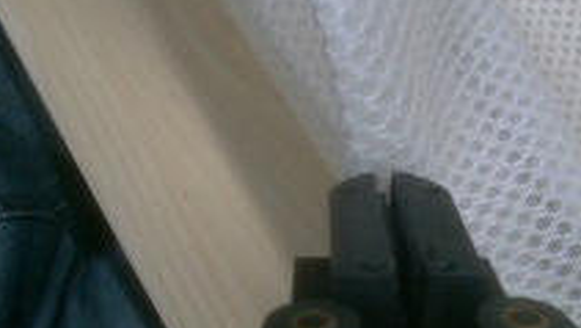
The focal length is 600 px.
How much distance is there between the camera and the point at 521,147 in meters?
0.13

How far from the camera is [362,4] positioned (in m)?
0.11

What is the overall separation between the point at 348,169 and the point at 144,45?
0.09 meters

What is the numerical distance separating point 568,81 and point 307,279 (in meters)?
0.12

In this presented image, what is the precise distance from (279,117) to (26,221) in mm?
126

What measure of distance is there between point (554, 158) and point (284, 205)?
6.9 cm

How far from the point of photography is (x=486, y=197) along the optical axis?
12.7cm

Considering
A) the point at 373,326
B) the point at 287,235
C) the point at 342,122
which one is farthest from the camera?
the point at 287,235

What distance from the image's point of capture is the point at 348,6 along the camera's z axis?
107mm

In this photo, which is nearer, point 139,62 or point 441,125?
point 441,125

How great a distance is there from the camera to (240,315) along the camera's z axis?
0.501 ft

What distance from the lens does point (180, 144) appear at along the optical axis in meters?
0.17

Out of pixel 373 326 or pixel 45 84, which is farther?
pixel 45 84

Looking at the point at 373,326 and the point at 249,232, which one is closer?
the point at 373,326

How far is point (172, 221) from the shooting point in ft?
0.53

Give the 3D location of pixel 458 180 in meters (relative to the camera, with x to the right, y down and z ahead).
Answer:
(0.037, 0.004, 0.128)

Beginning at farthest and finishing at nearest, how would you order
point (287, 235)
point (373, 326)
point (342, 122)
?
point (287, 235) > point (342, 122) > point (373, 326)

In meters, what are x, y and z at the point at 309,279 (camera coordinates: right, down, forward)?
(0.003, 0.017, 0.085)

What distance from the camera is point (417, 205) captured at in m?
0.09

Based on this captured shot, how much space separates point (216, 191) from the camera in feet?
0.54

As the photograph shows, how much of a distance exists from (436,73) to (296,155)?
50 millimetres

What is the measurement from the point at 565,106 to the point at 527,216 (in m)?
0.05

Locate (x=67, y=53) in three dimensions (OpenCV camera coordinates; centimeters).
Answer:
(-6.6, -3.2, 18.3)
